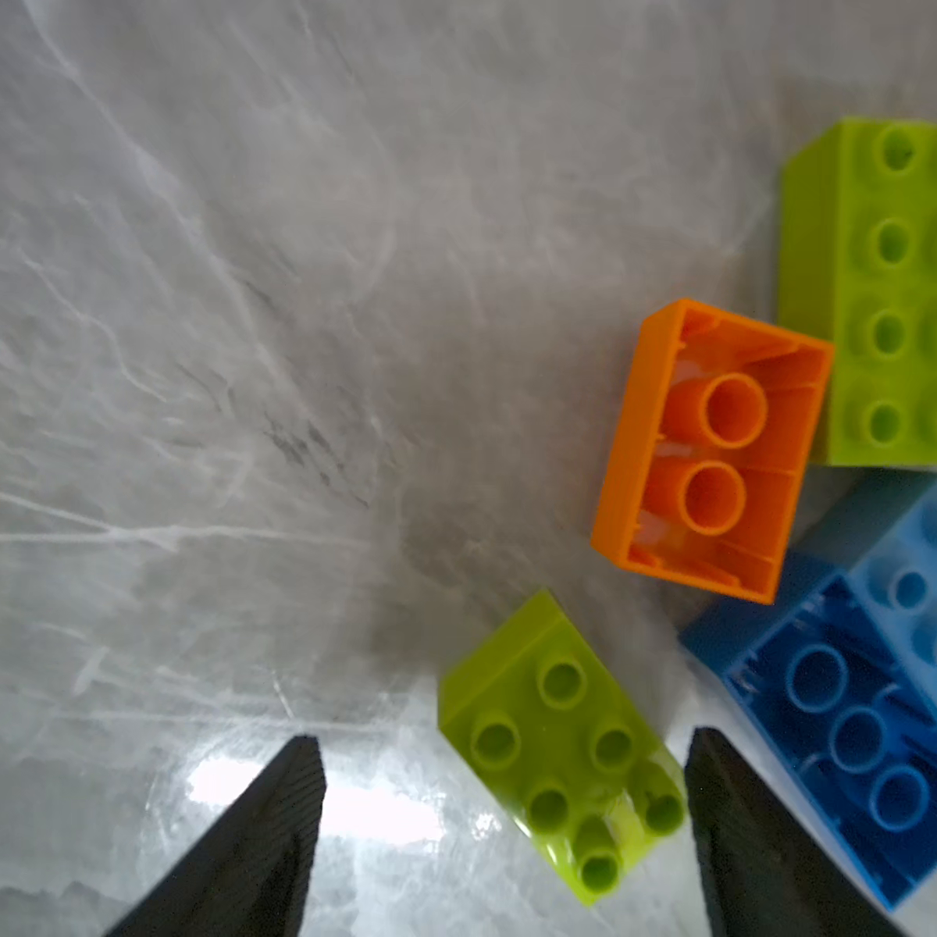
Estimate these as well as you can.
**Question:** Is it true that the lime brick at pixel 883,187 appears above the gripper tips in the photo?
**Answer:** yes

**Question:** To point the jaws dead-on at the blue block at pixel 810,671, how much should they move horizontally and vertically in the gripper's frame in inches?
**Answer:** right: 2.6, then up: 0.1

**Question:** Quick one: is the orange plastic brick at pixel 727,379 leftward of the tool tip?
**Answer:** no

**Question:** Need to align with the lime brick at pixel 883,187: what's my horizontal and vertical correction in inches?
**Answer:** right: 3.0, then up: 3.4

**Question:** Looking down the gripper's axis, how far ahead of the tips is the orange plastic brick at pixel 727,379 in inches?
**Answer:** 1.4

